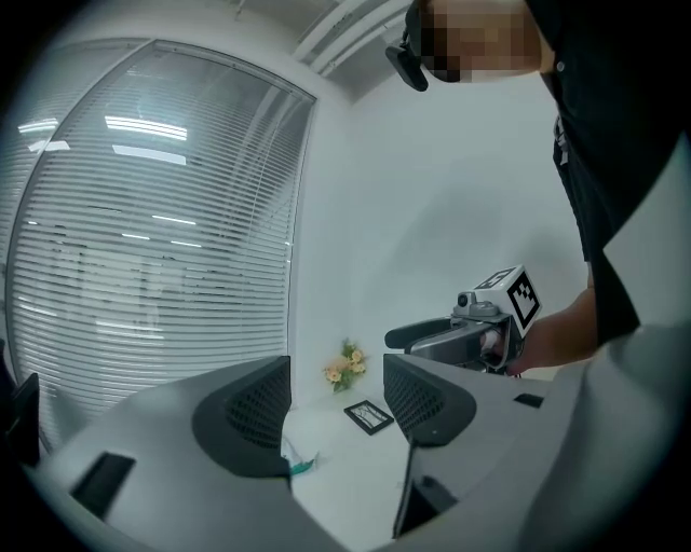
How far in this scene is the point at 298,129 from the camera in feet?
2.12

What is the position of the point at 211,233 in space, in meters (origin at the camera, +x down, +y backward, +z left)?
(-0.134, -0.418, 0.422)

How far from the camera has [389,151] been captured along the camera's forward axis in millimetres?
677

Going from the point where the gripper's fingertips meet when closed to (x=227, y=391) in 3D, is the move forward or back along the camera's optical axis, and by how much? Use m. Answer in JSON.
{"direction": "back", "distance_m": 0.067}

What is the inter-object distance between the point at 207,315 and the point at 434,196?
860 mm

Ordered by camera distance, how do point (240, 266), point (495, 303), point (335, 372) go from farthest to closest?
point (335, 372) > point (240, 266) > point (495, 303)

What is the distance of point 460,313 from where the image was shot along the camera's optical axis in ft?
0.65

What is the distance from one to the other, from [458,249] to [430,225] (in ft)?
0.43

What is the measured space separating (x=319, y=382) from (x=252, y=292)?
0.44 m

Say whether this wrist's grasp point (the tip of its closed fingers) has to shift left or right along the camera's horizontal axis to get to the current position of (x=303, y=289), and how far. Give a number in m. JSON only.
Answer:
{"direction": "left", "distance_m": 0.164}

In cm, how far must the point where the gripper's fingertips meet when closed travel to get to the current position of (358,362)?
59.1

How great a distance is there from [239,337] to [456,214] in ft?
2.71

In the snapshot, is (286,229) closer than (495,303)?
No

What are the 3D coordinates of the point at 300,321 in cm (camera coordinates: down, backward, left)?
(17.0, -57.7, 16.5)

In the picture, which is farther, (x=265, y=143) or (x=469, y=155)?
(x=265, y=143)

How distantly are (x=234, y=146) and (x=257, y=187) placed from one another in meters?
0.20

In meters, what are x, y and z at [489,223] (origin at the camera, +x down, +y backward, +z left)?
(-0.162, -0.391, -0.443)

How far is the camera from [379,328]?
2.081 ft

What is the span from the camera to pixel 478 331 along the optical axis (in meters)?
0.14

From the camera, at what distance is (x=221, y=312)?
0.43m

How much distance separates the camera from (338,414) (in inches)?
19.71

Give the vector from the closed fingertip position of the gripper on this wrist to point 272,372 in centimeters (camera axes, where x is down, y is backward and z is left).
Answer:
(-0.6, 4.0, 4.4)

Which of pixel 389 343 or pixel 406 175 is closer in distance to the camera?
pixel 389 343

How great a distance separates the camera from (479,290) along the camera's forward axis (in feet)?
0.59

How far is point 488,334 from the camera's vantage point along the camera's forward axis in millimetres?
137

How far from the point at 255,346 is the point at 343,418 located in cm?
40.9

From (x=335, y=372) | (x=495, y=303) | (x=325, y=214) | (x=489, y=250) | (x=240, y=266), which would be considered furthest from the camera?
(x=325, y=214)
